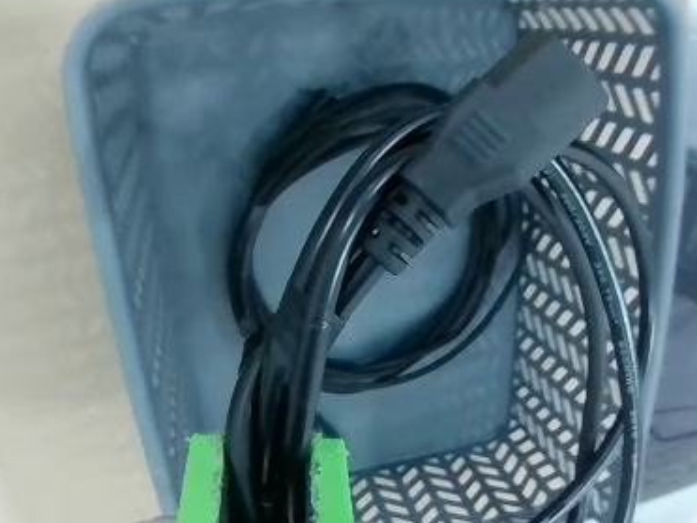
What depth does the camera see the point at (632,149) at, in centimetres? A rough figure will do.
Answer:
I'd say 27 cm.
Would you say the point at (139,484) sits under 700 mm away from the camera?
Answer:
yes
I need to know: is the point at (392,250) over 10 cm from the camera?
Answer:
yes
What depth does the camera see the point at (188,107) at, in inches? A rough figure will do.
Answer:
Looks like 12 in.
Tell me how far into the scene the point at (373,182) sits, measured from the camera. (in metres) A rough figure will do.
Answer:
0.13 m from the camera.
